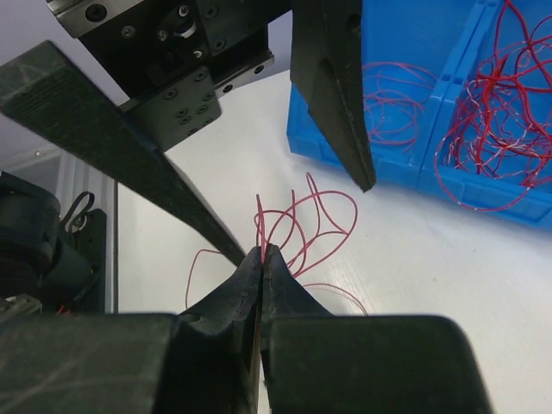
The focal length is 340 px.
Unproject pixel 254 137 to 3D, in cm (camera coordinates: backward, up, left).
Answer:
(-47.7, 10.0, 3.3)

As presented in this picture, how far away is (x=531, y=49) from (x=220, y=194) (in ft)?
1.320

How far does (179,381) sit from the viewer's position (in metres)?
0.034

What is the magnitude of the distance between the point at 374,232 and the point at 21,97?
32.5cm

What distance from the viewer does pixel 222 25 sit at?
133 mm

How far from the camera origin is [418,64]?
1.566ft

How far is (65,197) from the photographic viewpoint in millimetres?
476

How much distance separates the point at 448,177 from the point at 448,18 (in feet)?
0.757

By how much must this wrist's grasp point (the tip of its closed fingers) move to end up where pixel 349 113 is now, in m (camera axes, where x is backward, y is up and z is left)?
(-0.003, 0.062, -0.037)

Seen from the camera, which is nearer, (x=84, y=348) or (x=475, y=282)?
(x=84, y=348)

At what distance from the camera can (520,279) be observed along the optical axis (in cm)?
30.7

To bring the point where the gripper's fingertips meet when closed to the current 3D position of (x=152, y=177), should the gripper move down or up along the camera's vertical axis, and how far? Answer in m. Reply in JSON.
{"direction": "up", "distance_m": 0.032}

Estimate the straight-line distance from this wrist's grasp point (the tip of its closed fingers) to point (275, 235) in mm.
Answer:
233

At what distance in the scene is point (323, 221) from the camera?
38.1cm

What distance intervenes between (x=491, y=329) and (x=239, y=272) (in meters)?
0.278

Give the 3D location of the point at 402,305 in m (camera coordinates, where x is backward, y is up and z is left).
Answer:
(-0.314, -0.089, -0.115)

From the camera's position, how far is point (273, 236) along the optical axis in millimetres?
381

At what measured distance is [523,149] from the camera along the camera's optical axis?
371 millimetres

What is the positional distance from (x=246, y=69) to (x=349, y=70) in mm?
60

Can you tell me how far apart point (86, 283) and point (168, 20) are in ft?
1.080

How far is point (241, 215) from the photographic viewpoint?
0.406m

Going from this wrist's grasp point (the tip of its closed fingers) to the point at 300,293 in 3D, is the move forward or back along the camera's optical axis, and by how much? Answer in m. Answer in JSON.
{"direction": "back", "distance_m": 0.059}

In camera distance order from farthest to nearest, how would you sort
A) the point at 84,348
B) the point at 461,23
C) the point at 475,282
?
the point at 461,23 > the point at 475,282 > the point at 84,348

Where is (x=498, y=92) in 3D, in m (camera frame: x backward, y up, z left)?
(-0.411, 0.143, -0.270)

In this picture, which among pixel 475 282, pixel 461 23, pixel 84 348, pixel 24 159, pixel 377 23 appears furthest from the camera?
pixel 24 159

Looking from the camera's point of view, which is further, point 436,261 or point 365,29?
point 365,29

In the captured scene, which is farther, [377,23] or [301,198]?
[377,23]
